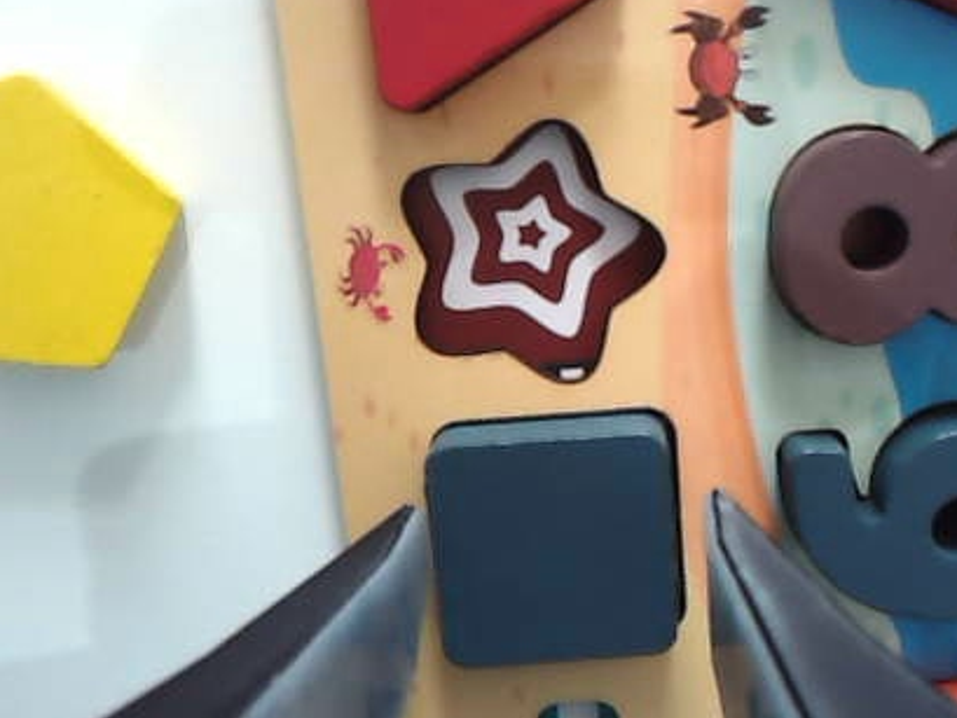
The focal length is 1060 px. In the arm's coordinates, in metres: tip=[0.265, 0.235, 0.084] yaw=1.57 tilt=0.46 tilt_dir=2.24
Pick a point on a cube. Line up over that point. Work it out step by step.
Cube: pixel (555, 536)
Where the gripper would land: (562, 529)
Error right in the picture ≈ -0.001 m
Error up in the picture ≈ -0.002 m
Picture right, in the arm's axes = (cos(yaw), sin(yaw)) = (cos(1.57), sin(1.57)) = (0.001, 1.000)
Picture up, in the arm's axes = (-sin(yaw), cos(yaw)) = (-1.000, 0.001)
Move = error right * picture right + error up * picture up = -0.001 * (0.001, 1.000) + (-0.002) * (-1.000, 0.001) = (0.002, -0.001) m
New position = tip + move = (0.265, 0.235) + (0.002, -0.001) = (0.267, 0.234) m
Distance to move = sqrt(0.002^2 + (-0.001)^2) = 0.002 m
Already lined up (within 0.02 m)? 0.002 < 0.02, so yes
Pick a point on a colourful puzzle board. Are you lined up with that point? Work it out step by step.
Colourful puzzle board: pixel (321, 66)
Where the gripper would land: (562, 529)
Error right in the picture ≈ -0.030 m
Error up in the picture ≈ 0.055 m
Picture right, in the arm's axes = (cos(yaw), sin(yaw)) = (cos(1.57), sin(1.57)) = (0.001, 1.000)
Picture up, in the arm's axes = (-sin(yaw), cos(yaw)) = (-1.000, 0.001)
Move = error right * picture right + error up * picture up = -0.030 * (0.001, 1.000) + 0.055 * (-1.000, 0.001) = (-0.055, -0.030) m
New position = tip + move = (0.265, 0.235) + (-0.055, -0.030) = (0.210, 0.205) m
Distance to move = sqrt((-0.055)^2 + (-0.030)^2) = 0.063 m
Lined up (within 0.02 m)? 0.063 >= 0.02, so no
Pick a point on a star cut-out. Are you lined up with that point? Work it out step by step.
Star cut-out: pixel (532, 237)
Where the gripper would land: (562, 529)
Error right in the picture ≈ -0.002 m
Error up in the picture ≈ 0.036 m
Picture right, in the arm's axes = (cos(yaw), sin(yaw)) = (cos(1.57), sin(1.57)) = (0.001, 1.000)
Picture up, in the arm's axes = (-sin(yaw), cos(yaw)) = (-1.000, 0.001)
Move = error right * picture right + error up * picture up = -0.002 * (0.001, 1.000) + 0.036 * (-1.000, 0.001) = (-0.036, -0.002) m
New position = tip + move = (0.265, 0.235) + (-0.036, -0.002) = (0.229, 0.233) m
Distance to move = sqrt((-0.036)^2 + (-0.002)^2) = 0.036 m
Lined up (within 0.02 m)? 0.036 >= 0.02, so no
